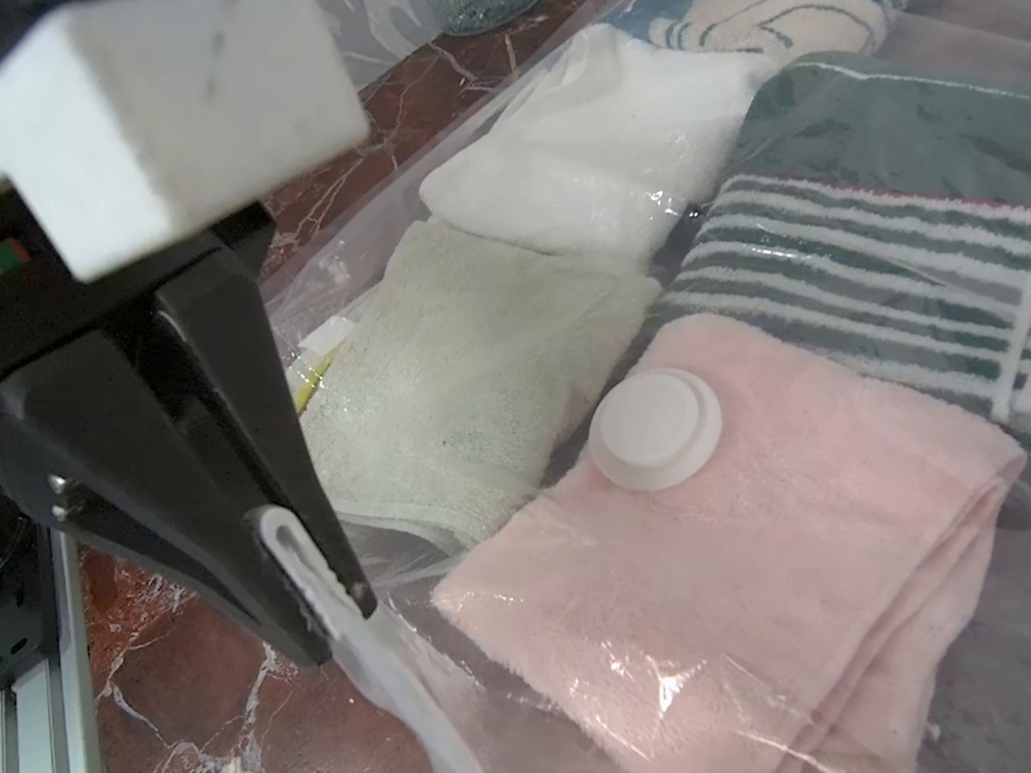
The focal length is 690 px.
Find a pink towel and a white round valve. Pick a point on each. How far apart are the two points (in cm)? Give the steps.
Pink towel: pixel (736, 617), depth ≈ 22.3 cm
White round valve: pixel (654, 426), depth ≈ 27.0 cm
Offset across the image ≈ 6.1 cm
Depth offset = 27.0 - 22.3 = 4.7 cm
Straight-line distance = √(offset across the image² + depth offset²) = √(6.1² + 4.7²) = 7.7 cm
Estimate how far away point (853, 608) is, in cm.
21.7
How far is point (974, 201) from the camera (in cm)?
29.9
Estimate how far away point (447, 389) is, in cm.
35.3
